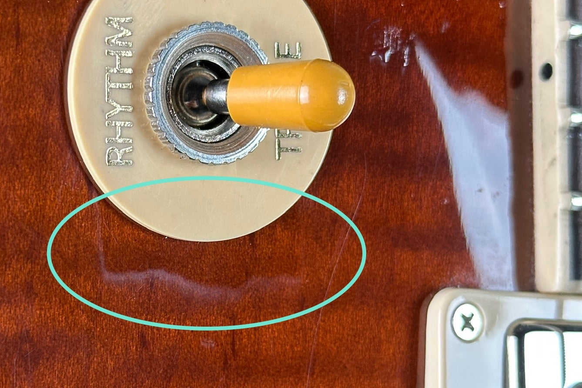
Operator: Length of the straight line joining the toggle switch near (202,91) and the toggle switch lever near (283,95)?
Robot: Estimated: 1.7 cm.
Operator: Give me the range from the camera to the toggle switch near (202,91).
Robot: Depth: 15.7 cm.
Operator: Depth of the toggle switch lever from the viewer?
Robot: Depth: 14.3 cm.
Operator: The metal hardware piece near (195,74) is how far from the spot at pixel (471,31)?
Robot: Approximately 4.4 cm.
